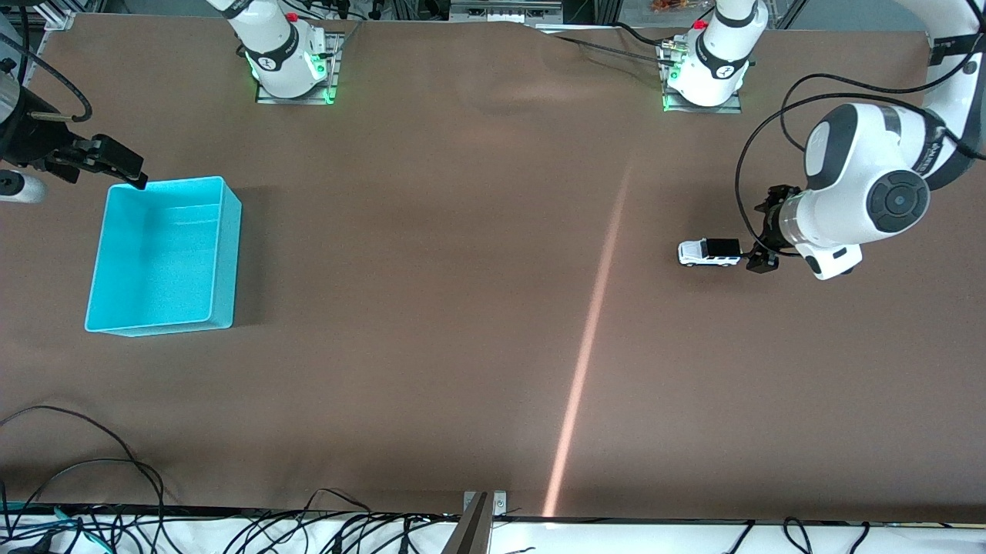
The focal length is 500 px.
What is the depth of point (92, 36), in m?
1.32
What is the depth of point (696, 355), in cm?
104.9
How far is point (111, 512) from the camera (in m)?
0.96
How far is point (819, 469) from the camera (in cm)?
98.1
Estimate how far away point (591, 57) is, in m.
1.29
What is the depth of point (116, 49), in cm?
130.3
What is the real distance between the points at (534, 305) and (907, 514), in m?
0.81
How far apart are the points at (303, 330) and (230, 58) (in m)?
0.75
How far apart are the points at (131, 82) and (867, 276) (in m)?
1.82
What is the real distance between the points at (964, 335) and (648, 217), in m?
0.70
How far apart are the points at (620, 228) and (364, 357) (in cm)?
62.8
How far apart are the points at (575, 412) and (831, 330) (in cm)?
58.0
